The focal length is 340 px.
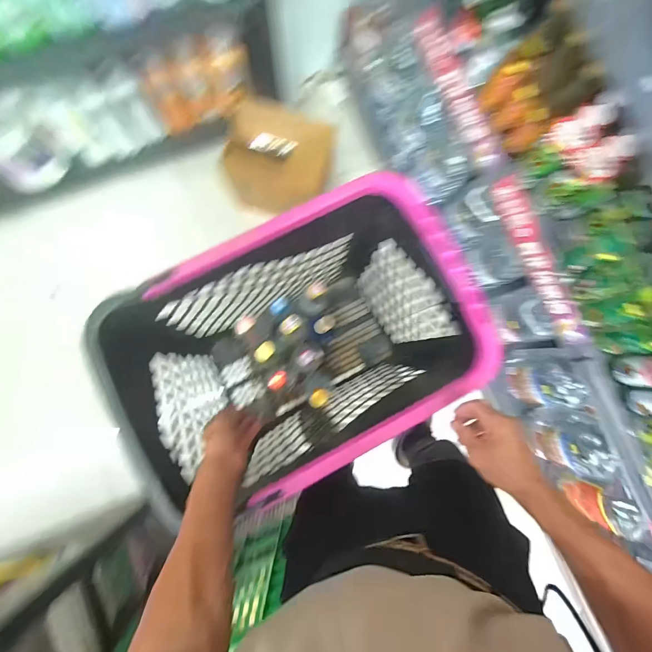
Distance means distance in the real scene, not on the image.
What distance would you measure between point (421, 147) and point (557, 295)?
0.571 m

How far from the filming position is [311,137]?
4.177 feet

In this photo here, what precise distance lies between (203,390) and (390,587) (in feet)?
1.950

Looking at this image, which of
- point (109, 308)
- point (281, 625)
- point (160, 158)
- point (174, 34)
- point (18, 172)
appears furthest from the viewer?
point (160, 158)

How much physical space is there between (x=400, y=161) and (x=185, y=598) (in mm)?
1132

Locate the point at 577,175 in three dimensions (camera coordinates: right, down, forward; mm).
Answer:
(484, -290, 657)

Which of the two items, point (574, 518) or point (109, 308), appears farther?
point (109, 308)

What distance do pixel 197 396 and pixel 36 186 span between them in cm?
90.7

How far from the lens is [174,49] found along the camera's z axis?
93.4cm

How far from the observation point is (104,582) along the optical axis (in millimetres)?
814

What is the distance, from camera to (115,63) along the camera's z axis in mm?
889

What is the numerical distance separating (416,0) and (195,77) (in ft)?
2.113

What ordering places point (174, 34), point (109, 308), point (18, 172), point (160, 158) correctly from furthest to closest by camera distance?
point (160, 158) → point (18, 172) → point (174, 34) → point (109, 308)

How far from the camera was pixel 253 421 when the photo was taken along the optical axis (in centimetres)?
60.0

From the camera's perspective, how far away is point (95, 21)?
780 mm

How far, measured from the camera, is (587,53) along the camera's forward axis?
0.572 metres

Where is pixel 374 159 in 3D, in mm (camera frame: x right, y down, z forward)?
(194, -662, 1354)

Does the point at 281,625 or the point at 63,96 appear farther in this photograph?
the point at 63,96

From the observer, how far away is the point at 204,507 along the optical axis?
1.360 feet

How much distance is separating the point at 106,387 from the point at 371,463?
91.7 cm

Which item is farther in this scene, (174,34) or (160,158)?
(160,158)

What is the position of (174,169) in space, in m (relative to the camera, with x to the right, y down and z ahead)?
(-0.558, -0.575, 1.254)

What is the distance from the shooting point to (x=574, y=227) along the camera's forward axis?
0.752 metres
